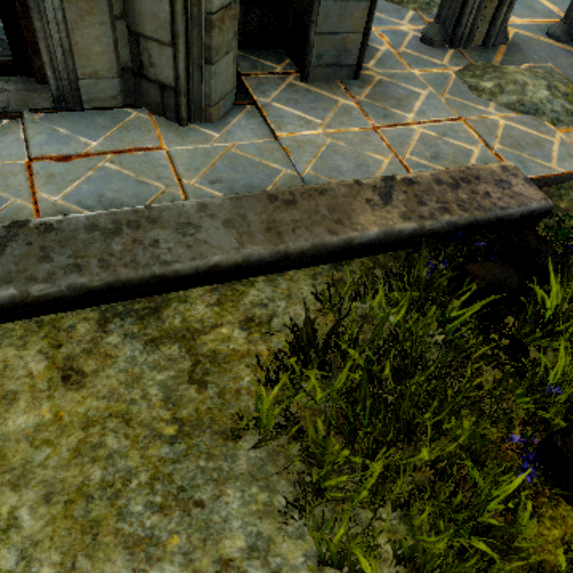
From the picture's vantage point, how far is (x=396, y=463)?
266 cm

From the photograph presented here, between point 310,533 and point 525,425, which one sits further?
point 525,425

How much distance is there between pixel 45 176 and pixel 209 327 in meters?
1.93

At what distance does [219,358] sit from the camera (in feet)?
11.1

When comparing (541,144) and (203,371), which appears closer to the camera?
(203,371)

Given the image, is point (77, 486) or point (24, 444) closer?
point (77, 486)

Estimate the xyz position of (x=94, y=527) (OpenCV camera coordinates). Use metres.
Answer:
(-0.93, 1.18, 2.40)

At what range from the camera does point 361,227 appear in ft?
13.7

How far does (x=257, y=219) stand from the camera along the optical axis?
4.09 m

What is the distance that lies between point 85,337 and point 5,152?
6.57 feet

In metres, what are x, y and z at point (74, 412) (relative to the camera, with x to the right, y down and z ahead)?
(-1.23, 0.75, 2.97)

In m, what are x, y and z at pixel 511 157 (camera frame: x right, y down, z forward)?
(2.34, -1.30, 5.39)

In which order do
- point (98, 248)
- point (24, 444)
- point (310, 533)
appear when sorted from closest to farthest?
1. point (310, 533)
2. point (24, 444)
3. point (98, 248)

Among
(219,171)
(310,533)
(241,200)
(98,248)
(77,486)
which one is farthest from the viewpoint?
(219,171)

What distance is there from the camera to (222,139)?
504cm

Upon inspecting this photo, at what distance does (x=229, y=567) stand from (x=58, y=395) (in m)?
1.50

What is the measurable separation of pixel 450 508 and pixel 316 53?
190 inches

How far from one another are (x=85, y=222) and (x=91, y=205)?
39 centimetres

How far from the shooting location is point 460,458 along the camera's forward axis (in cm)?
272

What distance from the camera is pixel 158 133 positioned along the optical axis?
4.94m

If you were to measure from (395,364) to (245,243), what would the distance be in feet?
4.75

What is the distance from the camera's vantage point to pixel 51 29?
4476 millimetres

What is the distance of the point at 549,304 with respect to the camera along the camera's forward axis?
4025 millimetres
